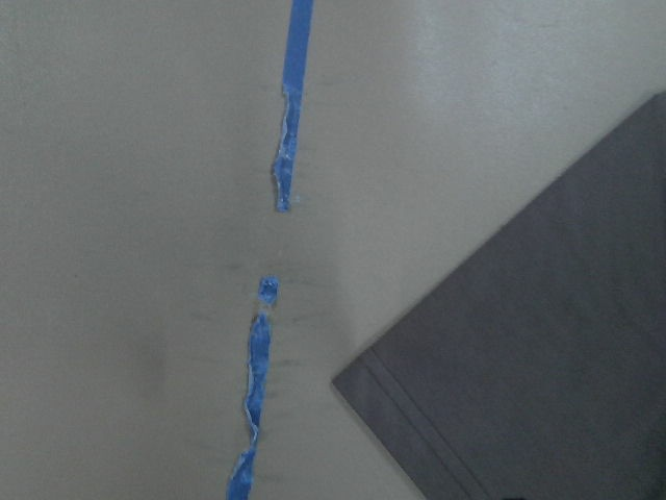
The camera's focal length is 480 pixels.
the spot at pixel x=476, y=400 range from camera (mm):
221
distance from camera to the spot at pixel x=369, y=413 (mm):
214
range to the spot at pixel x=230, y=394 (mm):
209
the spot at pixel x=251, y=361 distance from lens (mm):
211
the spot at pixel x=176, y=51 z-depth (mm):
222
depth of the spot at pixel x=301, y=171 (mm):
224
